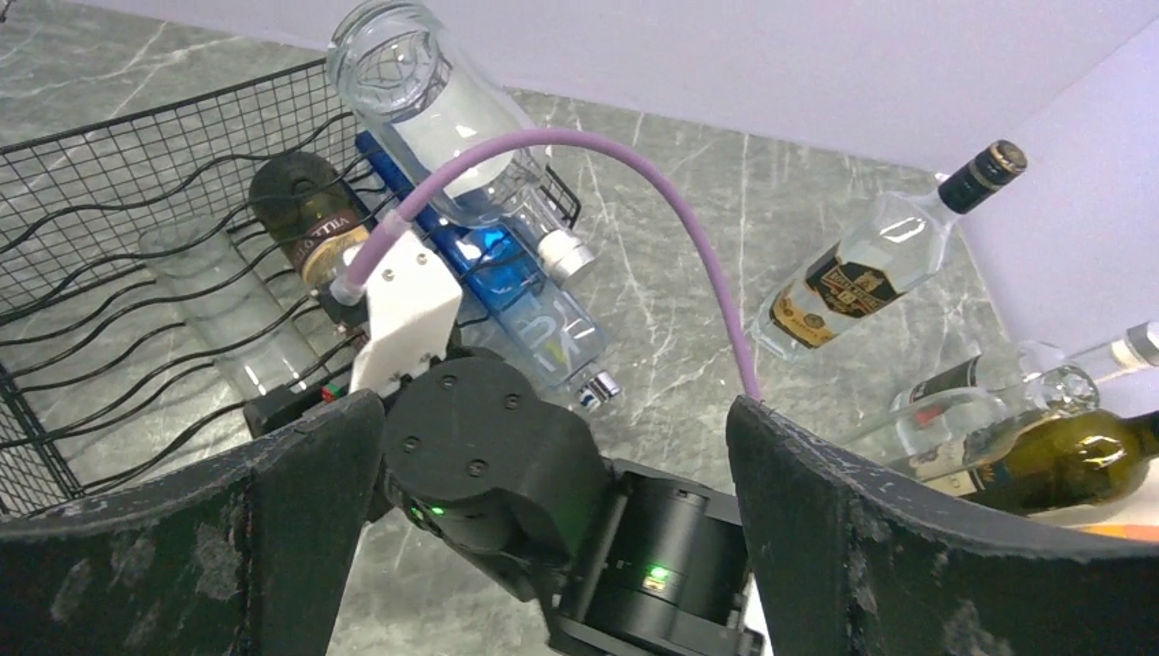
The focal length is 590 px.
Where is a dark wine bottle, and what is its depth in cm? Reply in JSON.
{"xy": [308, 208], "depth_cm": 44.8}
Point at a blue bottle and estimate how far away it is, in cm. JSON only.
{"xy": [548, 327], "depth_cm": 47.3}
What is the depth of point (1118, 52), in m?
0.703
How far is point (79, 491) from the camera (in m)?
0.387
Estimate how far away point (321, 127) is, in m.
0.557
